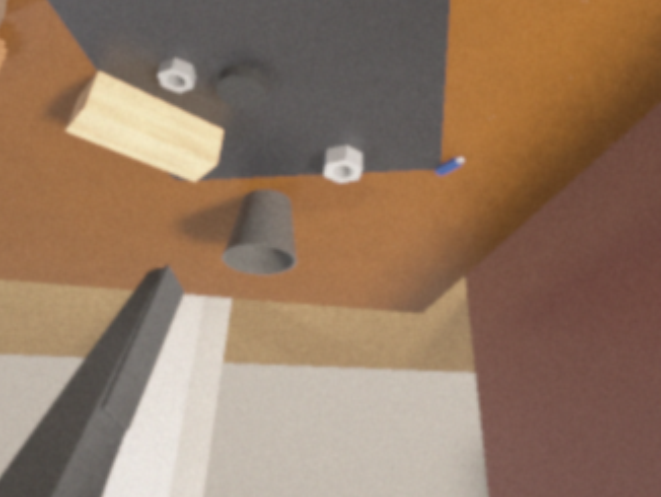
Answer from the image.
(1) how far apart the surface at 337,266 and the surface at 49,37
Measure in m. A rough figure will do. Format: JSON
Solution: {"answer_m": 0.50}
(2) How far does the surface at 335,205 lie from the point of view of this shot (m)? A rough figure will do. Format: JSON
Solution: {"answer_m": 0.69}
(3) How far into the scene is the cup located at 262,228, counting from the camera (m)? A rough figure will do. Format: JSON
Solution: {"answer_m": 0.63}
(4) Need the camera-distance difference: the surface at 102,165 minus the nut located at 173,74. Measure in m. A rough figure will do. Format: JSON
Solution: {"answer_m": 0.16}
